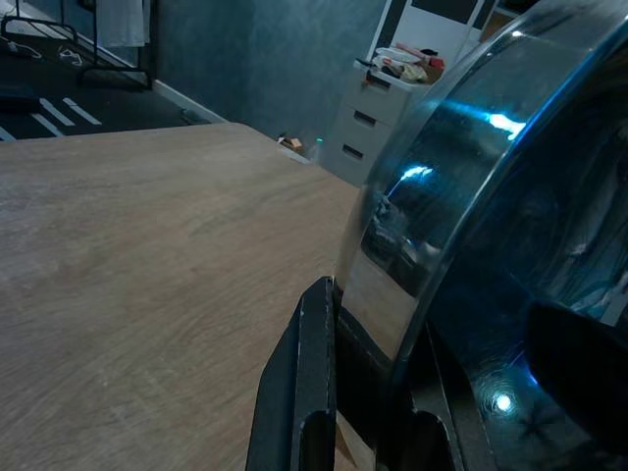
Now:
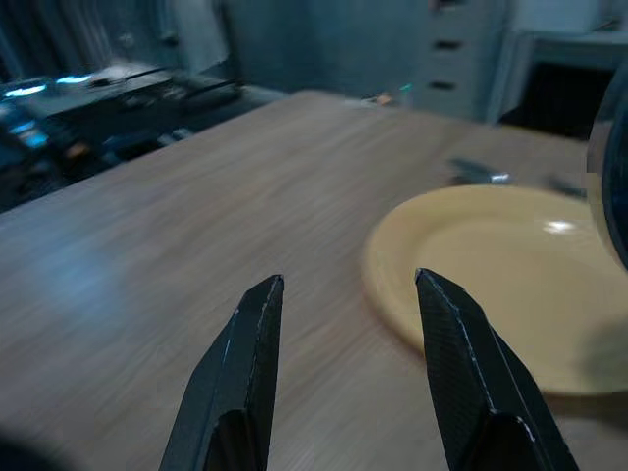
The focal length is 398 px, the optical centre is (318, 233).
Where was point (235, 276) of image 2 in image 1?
[149, 319]
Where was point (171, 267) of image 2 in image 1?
[69, 292]
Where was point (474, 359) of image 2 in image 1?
on the gripper
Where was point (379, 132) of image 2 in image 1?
[309, 191]
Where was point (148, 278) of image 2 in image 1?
[36, 300]
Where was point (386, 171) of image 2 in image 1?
[314, 234]
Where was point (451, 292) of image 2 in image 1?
on the gripper
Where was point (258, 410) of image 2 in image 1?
on the gripper
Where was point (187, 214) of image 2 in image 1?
[97, 228]
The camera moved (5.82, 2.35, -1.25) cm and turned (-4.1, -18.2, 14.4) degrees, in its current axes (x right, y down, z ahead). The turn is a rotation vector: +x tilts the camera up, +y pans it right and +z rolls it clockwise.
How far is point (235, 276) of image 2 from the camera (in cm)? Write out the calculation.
Same point in image 1: (149, 319)
Lens distortion: small
With the camera's turn undone = (149, 319) rotated by (4.1, 18.2, -14.4) degrees = (305, 306)
Parallax in x = 305 − 235 = 70 px
Pixels from centre = 305 − 318 = -13 px
Depth = (focal length × move right − pixels from centre × move ahead) ÷ parallax = (398 × 5.82 − (-13) × (-1.25)) ÷ 70 = (2316.36 − 16.25) ÷ 70 = 2300.11 ÷ 70 = 32.9 cm
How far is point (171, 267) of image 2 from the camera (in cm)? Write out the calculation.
Same point in image 1: (69, 292)
Lens distortion: small
With the camera's turn undone = (69, 292) rotated by (4.1, 18.2, -14.4) degrees = (236, 295)
Parallax in x = 236 − 171 = 65 px
Pixels from centre = 236 − 318 = -82 px
Depth = (focal length × move right − pixels from centre × move ahead) ÷ parallax = (398 × 5.82 − (-82) × (-1.25)) ÷ 65 = (2316.36 − 102.5) ÷ 65 = 2213.86 ÷ 65 = 34.1 cm
